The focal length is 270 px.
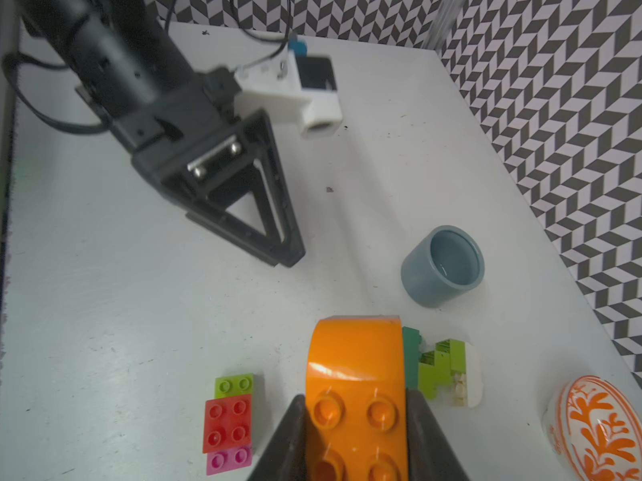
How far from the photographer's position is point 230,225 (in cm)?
16.5

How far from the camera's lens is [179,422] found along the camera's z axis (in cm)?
23.8

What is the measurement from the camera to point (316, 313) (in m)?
0.305

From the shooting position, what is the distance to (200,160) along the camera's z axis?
0.496 ft

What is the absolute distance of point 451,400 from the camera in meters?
0.281

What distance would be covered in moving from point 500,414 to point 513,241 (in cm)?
26.4

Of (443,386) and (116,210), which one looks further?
(116,210)

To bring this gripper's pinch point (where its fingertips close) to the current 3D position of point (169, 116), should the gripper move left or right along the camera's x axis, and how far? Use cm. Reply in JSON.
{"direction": "left", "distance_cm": 9.1}

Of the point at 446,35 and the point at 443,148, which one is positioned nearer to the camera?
the point at 443,148

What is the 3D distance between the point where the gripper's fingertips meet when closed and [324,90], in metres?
0.197

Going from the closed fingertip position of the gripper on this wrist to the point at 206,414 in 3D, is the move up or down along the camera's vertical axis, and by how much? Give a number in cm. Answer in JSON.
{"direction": "down", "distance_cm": 7.4}

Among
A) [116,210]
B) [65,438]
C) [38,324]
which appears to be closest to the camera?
[65,438]

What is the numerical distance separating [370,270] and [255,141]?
0.746 feet

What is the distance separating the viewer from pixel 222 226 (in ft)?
0.530

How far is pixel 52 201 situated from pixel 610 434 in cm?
65.1

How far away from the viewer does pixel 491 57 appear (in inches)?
20.42

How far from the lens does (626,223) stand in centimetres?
36.5

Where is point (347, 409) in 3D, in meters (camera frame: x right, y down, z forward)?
(0.008, 0.048, 0.080)

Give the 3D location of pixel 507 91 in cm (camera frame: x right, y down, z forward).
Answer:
(35.3, -26.2, 49.7)

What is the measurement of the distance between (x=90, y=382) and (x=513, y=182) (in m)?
0.671

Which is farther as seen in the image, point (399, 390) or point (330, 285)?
point (330, 285)

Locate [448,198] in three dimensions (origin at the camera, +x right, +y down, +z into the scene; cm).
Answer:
(22.0, -6.7, 45.0)

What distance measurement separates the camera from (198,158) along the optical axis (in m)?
0.149

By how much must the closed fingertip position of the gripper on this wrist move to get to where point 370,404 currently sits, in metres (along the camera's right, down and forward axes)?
(0.003, -0.009, -0.015)

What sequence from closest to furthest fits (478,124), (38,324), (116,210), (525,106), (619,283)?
(38,324)
(116,210)
(619,283)
(525,106)
(478,124)

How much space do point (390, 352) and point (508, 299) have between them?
0.404 meters

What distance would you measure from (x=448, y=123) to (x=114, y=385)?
637mm
